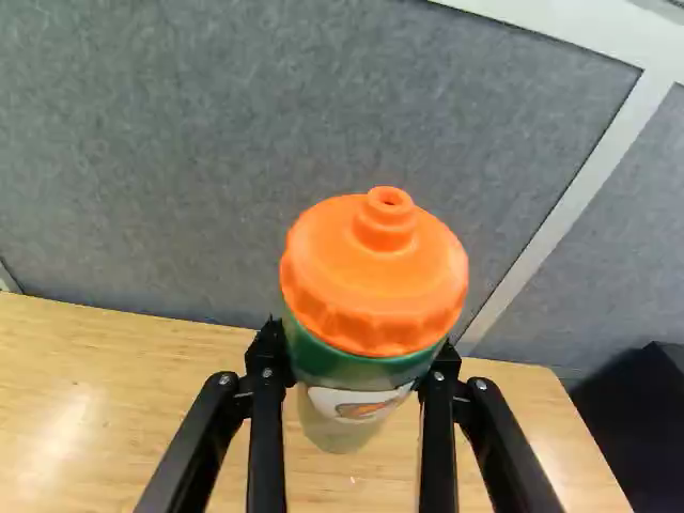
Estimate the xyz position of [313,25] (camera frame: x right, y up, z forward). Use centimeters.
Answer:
(-3.5, 22.3, 23.1)

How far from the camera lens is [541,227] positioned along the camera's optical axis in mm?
351

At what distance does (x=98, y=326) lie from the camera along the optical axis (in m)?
0.409

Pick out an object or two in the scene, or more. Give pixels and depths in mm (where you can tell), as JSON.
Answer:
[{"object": "grey divider", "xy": [160, 161], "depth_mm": 309}, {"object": "orange cap", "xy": [369, 278]}, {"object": "green bottle", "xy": [353, 372], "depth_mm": 87}]

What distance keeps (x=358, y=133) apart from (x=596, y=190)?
0.309 m

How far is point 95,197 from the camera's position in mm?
337

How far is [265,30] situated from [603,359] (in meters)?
0.810

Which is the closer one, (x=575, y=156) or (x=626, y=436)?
(x=575, y=156)

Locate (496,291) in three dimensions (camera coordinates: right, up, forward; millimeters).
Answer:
(241, -40, 425)

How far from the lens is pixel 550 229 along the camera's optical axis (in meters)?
0.353

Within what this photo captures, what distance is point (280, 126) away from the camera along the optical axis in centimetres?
28.5

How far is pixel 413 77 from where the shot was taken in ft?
0.834

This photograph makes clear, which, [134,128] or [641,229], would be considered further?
[641,229]

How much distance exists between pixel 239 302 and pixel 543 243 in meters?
0.494

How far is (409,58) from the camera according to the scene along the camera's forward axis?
0.245m

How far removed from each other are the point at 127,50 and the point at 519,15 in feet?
1.222

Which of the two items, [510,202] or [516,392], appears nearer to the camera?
[510,202]

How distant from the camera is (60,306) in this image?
422 millimetres
